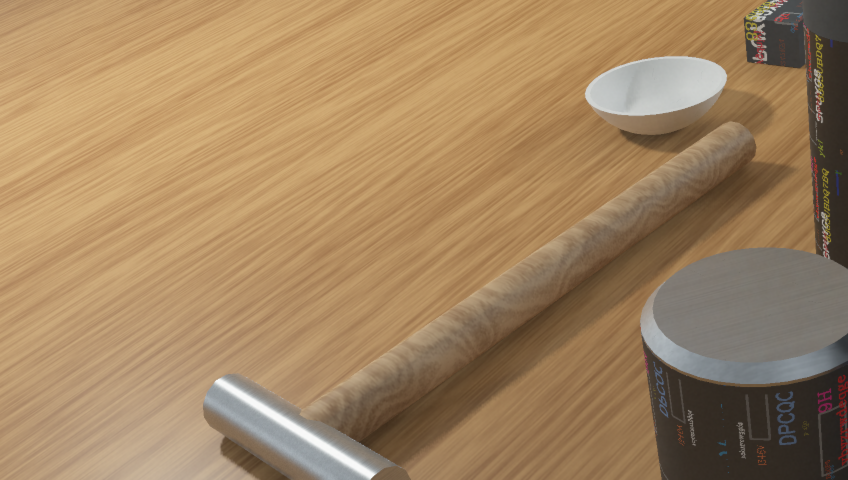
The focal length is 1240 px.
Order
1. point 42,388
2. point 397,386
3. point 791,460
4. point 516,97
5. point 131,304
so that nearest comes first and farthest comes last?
1. point 791,460
2. point 397,386
3. point 42,388
4. point 131,304
5. point 516,97

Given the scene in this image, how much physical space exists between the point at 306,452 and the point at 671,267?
211 millimetres

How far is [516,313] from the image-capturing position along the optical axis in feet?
1.85

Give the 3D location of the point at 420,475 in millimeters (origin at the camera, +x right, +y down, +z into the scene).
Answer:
(-1, 96, 503)

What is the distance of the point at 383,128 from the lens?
2.675 ft

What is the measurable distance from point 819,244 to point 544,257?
0.405 ft

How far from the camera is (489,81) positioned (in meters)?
0.85

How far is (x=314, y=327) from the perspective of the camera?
618 mm

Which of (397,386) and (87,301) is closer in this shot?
(397,386)

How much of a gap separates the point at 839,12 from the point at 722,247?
0.16m

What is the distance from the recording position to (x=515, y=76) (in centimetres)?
84.7

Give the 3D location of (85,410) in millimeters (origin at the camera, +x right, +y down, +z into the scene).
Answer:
(-163, 82, 594)

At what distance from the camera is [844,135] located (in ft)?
1.65

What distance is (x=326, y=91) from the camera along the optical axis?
35.19 inches

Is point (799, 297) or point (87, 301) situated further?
point (87, 301)

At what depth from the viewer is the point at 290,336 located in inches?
24.20

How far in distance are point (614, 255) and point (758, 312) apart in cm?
26.0
